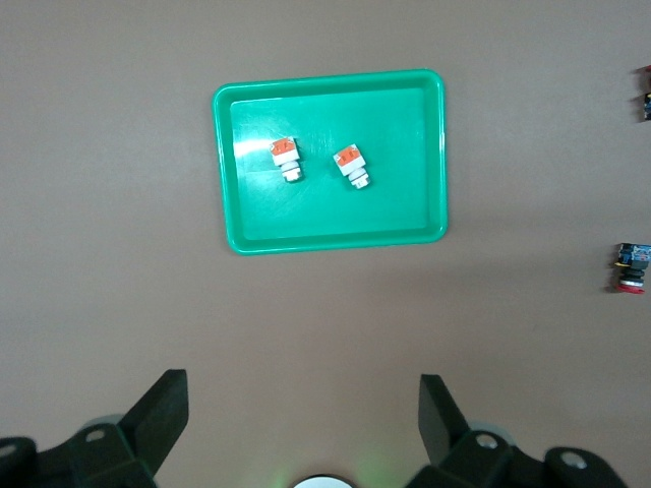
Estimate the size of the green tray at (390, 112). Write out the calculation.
Physical size: about 33.5 cm
Edge pixels: (221, 171), (445, 154)
Size in pixels = sqrt((445 - 221)^2 + (171 - 154)^2) = 225 px
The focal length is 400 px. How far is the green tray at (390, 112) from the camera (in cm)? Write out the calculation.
Distance from the camera = focal length * physical size / size in pixels = 400 * 33.5 / 225 = 59.6 cm
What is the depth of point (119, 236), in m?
0.623
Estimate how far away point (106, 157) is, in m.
0.601
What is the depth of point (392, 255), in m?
0.633
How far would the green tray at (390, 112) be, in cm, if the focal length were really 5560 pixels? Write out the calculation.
Distance from the camera = focal length * physical size / size in pixels = 5560 * 33.5 / 225 = 827.8 cm
